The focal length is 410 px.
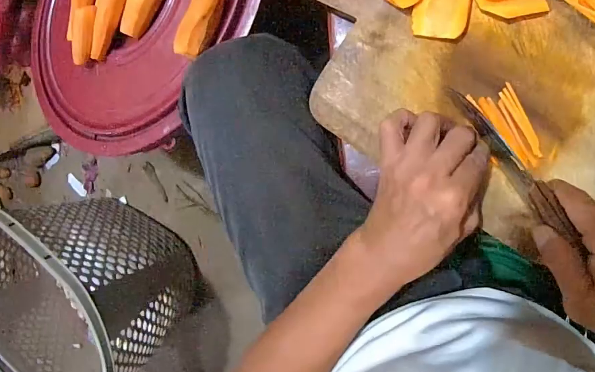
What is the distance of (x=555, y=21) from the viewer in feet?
1.02

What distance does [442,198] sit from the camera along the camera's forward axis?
0.28 meters

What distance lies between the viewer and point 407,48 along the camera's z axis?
0.36 metres

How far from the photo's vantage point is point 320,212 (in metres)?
0.36

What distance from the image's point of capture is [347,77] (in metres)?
0.37

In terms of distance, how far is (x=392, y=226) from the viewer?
0.31 m

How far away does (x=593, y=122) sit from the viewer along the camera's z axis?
0.31 metres

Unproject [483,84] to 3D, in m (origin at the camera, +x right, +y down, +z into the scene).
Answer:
(0.162, -0.095, 0.338)

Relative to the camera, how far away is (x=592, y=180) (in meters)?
0.32

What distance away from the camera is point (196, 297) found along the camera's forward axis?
90.3 centimetres

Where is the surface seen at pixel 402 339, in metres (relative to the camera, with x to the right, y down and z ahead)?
(0.083, 0.128, 0.319)

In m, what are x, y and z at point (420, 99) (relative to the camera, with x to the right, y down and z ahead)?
(0.108, -0.079, 0.358)
